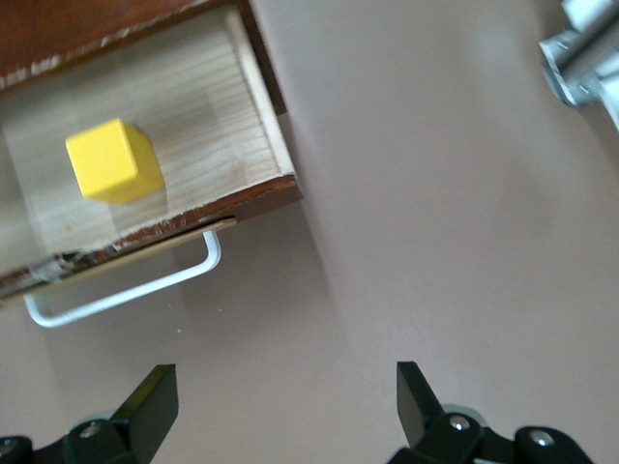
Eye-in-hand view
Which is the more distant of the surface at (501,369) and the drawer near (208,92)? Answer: the surface at (501,369)
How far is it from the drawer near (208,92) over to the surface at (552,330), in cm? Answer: about 43.6 centimetres
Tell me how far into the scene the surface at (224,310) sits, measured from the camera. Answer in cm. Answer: about 44.4 centimetres
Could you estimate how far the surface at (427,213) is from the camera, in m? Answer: about 0.435 metres
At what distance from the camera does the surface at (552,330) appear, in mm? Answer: about 409 millimetres
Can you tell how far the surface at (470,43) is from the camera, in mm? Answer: about 452 millimetres
